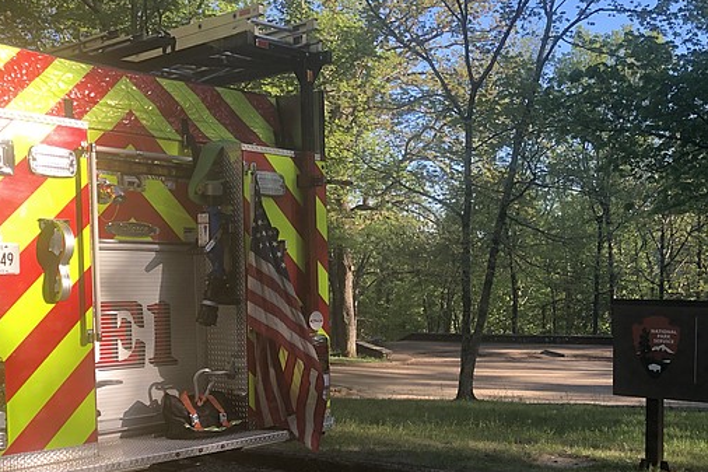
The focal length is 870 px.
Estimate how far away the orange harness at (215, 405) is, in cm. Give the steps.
Endpoints: (179, 393), (229, 426)
Real span ≈ 44.1 cm
Span in pixels = sqrt((229 - 179)^2 + (426 - 393)^2) = 60 px
Depth = focal length * real span / span in pixels = 870 * 44.1 / 60 = 639.5 cm
